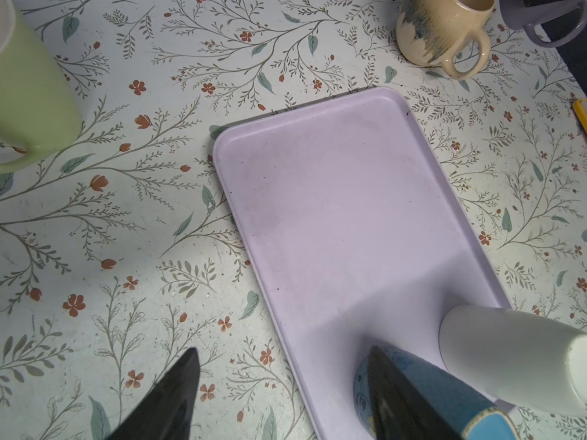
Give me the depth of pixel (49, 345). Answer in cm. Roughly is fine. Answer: ~20 cm
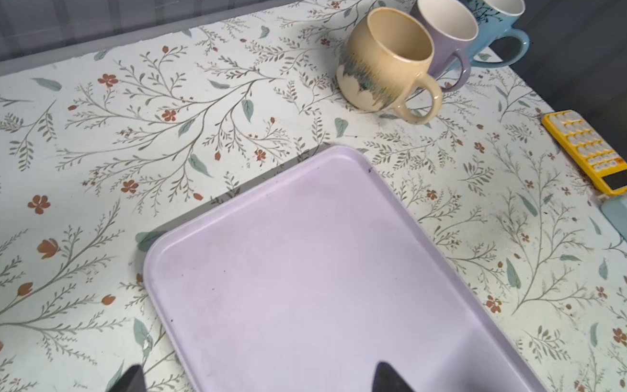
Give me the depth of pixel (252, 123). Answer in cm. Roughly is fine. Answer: ~37 cm
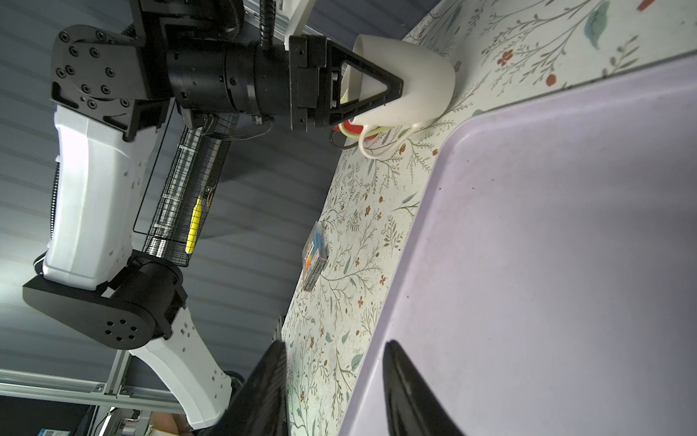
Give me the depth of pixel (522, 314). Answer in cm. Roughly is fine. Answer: ~15 cm
